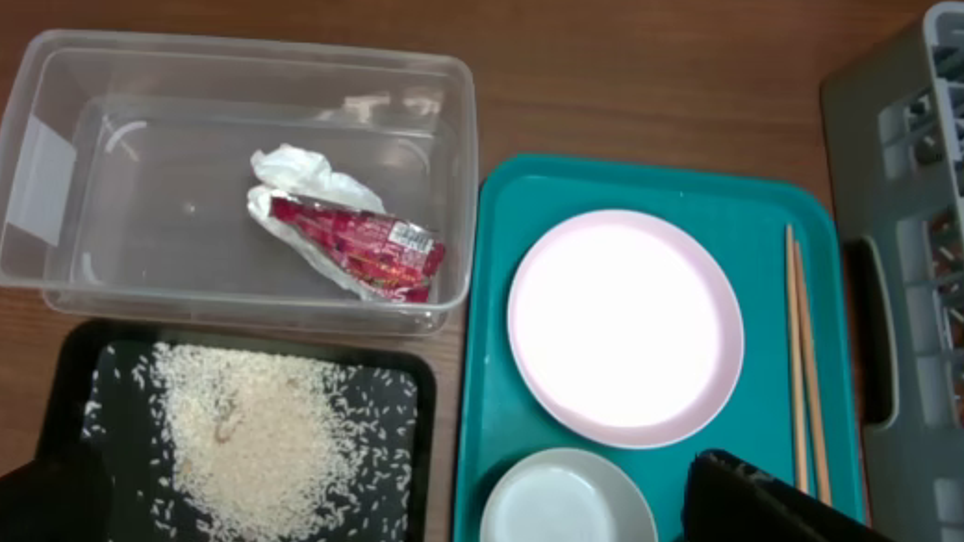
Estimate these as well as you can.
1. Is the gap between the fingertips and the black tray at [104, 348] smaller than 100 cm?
Yes.
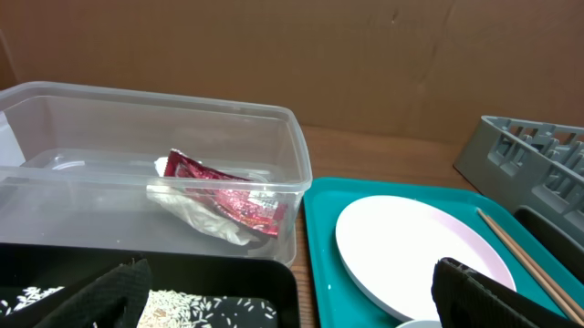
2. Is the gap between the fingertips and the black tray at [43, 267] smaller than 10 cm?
No.
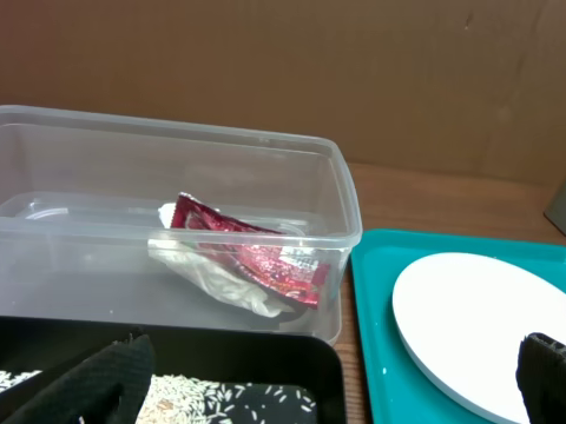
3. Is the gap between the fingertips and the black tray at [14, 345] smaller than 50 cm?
Yes.
